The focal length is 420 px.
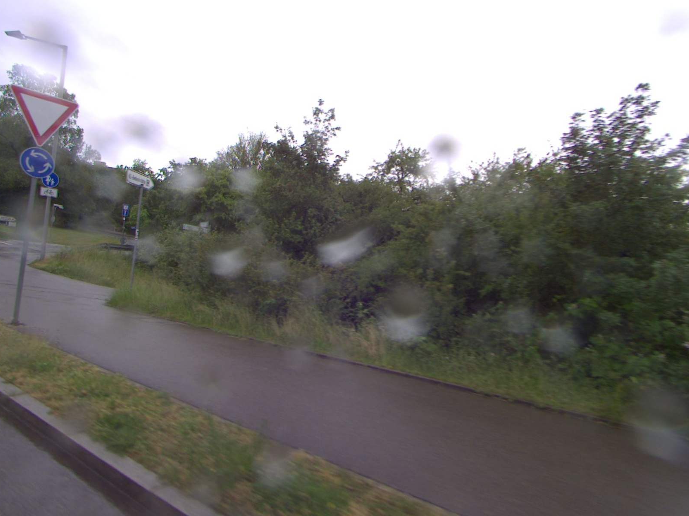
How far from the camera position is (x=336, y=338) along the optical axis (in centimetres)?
802

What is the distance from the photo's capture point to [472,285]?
29.6 feet

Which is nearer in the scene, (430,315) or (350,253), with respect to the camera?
(430,315)

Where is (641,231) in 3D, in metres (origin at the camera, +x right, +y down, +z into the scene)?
(4.71, -0.41, 6.96)

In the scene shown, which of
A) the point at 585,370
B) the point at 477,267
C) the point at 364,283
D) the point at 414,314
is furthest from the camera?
the point at 364,283

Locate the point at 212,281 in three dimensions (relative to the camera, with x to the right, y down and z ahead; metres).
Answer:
(-3.17, 0.56, 10.08)

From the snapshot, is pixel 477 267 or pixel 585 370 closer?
pixel 585 370

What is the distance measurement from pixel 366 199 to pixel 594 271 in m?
11.2

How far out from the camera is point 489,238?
7.77 meters

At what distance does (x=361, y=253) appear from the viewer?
37.9 feet

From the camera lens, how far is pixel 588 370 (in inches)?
257

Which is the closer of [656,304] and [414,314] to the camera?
[656,304]

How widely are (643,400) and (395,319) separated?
4525 mm

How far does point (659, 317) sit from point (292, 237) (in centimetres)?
843

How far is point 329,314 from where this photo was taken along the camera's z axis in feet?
31.4

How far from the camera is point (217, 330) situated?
844 cm

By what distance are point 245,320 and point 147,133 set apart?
3899mm

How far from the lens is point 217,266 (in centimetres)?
999

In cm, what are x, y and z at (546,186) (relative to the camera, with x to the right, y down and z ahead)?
(333, -113, 723)

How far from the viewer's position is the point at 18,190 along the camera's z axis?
6323 cm

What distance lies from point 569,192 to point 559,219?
166 centimetres

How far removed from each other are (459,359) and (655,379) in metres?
2.56

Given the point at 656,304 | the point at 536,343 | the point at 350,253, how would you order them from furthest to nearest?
the point at 350,253, the point at 536,343, the point at 656,304
